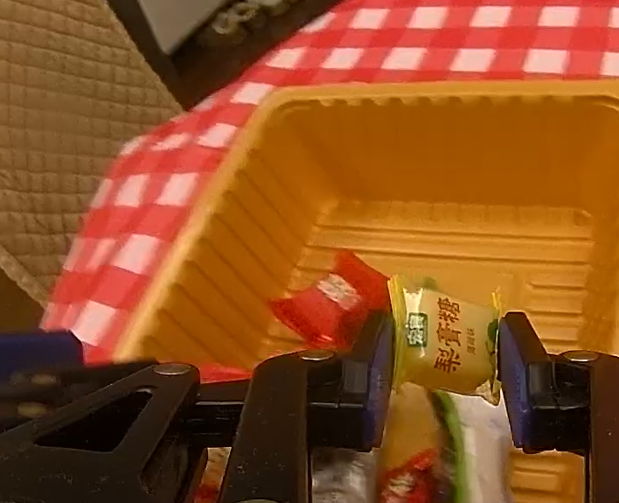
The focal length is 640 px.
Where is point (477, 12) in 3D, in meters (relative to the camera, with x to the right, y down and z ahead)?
(0.133, -0.194, 0.493)

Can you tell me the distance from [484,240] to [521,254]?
23mm

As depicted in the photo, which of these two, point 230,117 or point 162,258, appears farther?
point 230,117

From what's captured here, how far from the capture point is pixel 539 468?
248 millimetres

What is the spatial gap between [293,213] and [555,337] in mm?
163

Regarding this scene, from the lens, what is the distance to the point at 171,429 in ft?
0.273

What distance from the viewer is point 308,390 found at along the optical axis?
9.8cm

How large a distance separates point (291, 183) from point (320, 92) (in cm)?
5.5

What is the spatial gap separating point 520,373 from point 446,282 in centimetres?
22.9

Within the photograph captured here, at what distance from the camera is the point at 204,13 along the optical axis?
89.99 inches

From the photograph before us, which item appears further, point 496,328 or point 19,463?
point 496,328

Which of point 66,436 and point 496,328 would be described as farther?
point 496,328

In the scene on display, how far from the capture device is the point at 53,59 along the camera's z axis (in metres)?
0.895

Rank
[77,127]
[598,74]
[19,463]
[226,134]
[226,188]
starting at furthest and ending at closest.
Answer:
[77,127], [226,134], [598,74], [226,188], [19,463]

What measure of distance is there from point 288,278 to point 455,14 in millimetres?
280

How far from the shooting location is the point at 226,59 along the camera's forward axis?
2.246 meters

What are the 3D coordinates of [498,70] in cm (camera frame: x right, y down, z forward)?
(13.2, -12.8, 43.5)

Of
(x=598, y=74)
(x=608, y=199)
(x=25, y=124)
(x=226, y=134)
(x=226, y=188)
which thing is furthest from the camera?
(x=25, y=124)

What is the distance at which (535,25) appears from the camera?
45.4 cm

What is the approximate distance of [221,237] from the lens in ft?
1.089

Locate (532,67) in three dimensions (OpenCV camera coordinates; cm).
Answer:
(15.4, -12.8, 42.4)

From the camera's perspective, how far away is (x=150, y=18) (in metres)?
2.095

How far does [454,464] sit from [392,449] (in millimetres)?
37
